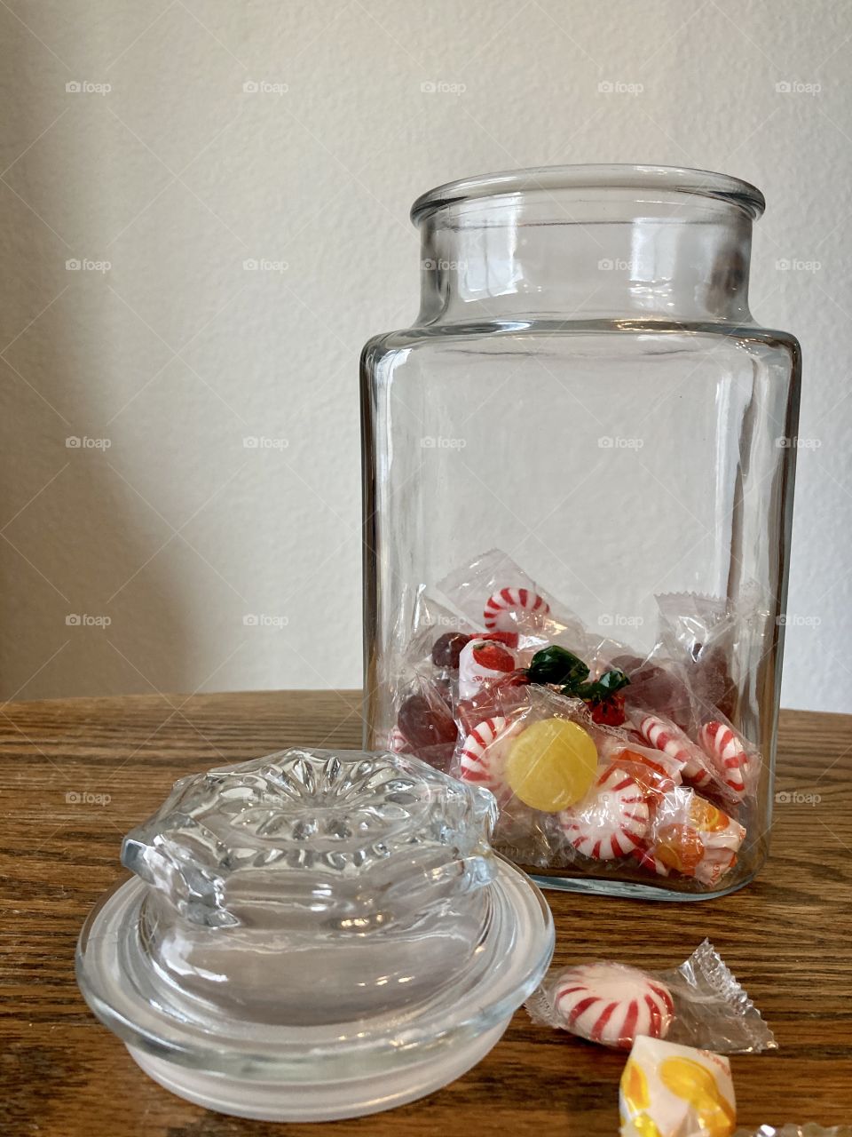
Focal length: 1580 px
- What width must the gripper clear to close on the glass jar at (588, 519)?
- The glass jar at (588, 519): about 0.113 m.
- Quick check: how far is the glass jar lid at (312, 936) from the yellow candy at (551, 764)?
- Somewhere around 0.095 m.
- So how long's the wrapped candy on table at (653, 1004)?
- My estimate is 0.049 m.
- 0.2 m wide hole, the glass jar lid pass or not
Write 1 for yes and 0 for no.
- 1
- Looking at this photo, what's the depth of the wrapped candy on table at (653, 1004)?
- It's 0.335 m away.
